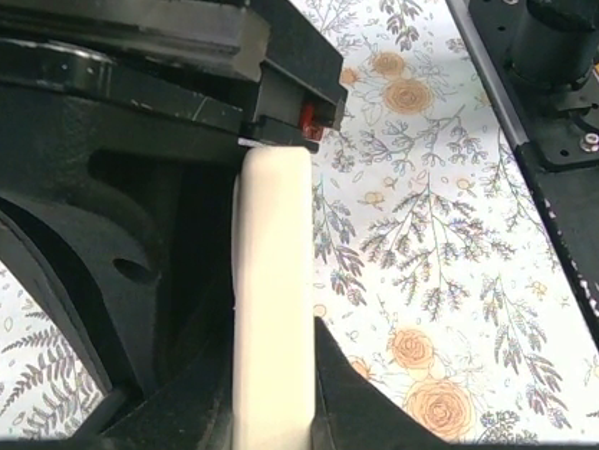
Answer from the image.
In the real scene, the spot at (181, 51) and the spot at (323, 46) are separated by 2.4 in, point to point.
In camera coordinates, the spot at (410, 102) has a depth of 20.2 in.
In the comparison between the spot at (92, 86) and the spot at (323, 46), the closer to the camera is the spot at (92, 86).
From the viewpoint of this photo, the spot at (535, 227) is 17.4 in away.
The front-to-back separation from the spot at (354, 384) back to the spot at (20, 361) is 11.9 in.
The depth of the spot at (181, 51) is 2.8 in.
